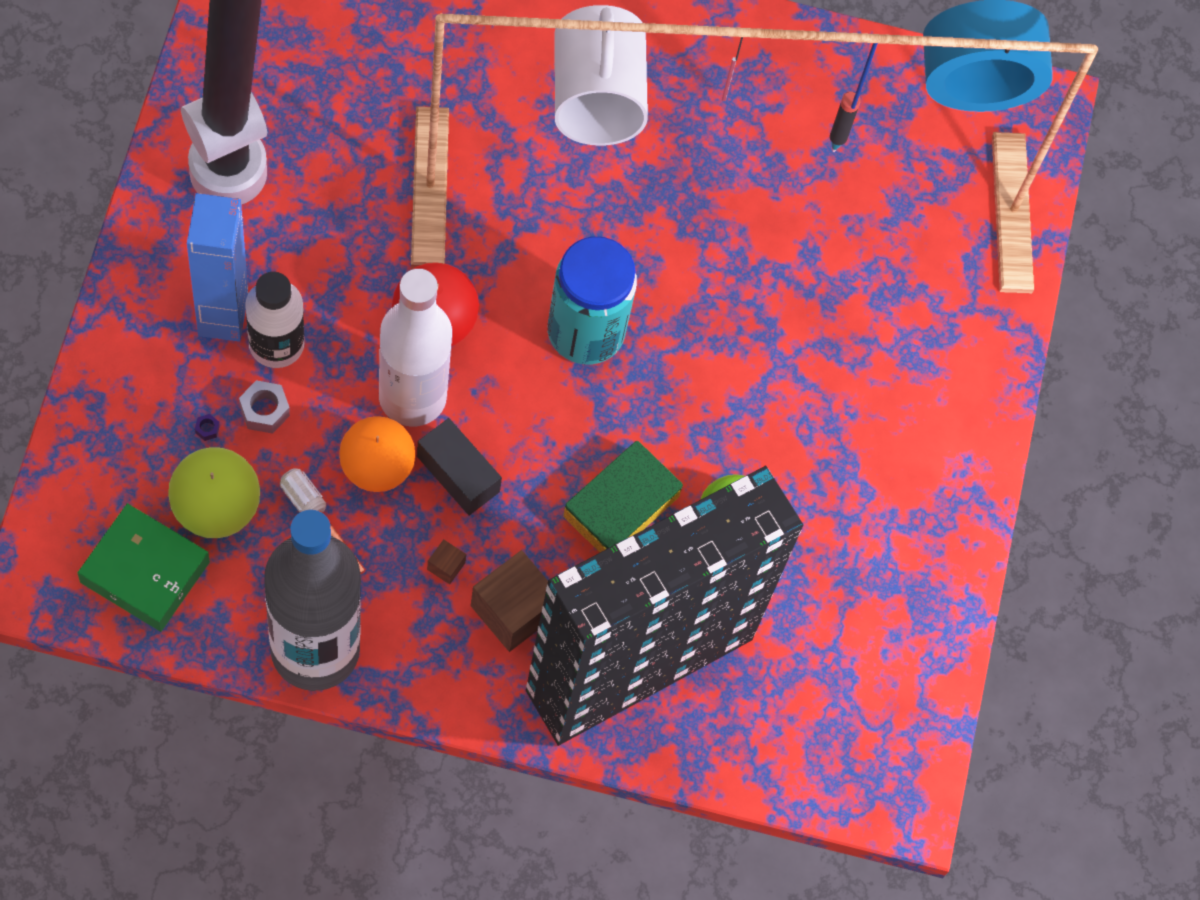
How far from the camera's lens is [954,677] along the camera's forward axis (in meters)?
2.423

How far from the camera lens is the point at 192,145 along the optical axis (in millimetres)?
2512

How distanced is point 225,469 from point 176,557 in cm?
8.7

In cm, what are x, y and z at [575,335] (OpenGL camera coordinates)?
(-2.1, 10.0, -244.3)

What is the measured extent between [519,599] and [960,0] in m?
1.590

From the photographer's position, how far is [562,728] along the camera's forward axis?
2.320 meters

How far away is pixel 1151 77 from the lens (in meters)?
3.656

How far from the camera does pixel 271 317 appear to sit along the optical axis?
239.1cm

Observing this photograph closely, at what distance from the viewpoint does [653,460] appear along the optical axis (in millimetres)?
2442

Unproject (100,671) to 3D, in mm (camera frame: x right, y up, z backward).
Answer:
(-579, -257, -3249)

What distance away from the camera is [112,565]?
236.7 centimetres

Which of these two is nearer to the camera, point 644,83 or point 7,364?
point 644,83

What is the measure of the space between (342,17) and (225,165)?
0.716 feet

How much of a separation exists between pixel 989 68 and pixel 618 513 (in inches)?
19.58

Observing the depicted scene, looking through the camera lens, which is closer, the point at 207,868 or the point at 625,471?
the point at 625,471

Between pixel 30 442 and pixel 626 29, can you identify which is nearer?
pixel 626 29

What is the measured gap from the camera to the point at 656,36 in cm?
263.0
